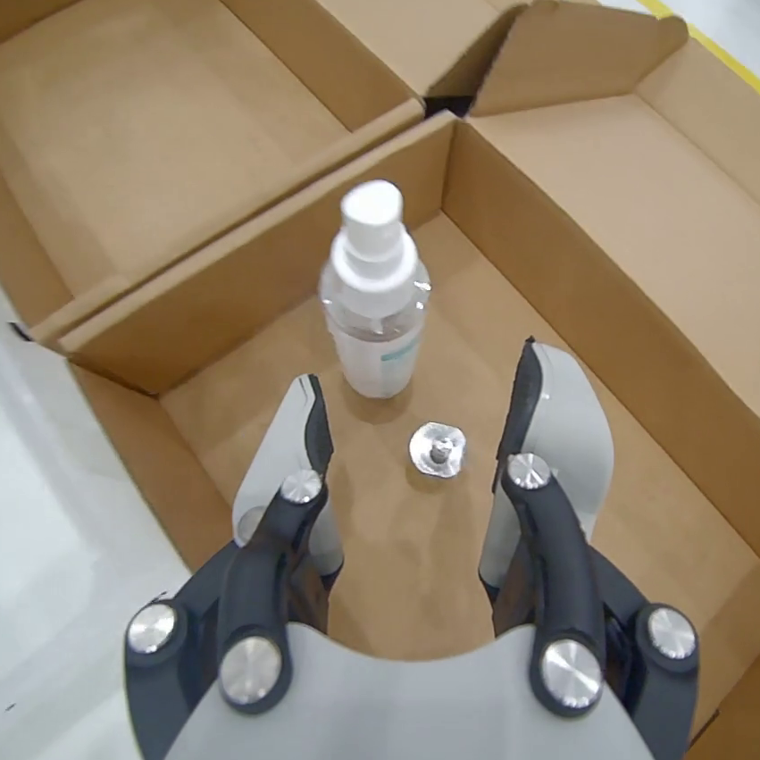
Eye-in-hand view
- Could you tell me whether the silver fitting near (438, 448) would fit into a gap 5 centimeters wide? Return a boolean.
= True
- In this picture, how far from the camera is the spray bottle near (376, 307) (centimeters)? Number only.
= 14.0
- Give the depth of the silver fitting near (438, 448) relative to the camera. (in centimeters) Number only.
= 18.5
